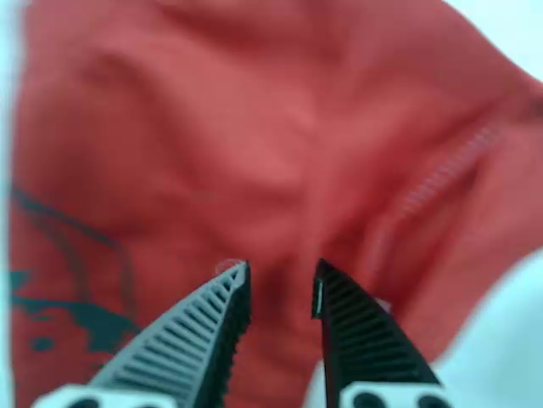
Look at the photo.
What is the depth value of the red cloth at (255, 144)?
It's roughly 0.139 metres from the lens.

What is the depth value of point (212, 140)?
It's roughly 0.137 metres from the lens.

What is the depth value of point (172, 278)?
It's roughly 0.159 metres from the lens.

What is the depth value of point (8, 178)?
It's roughly 0.141 metres from the lens.

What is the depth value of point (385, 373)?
It's roughly 0.083 metres from the lens.

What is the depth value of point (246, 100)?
It's roughly 0.137 metres from the lens.

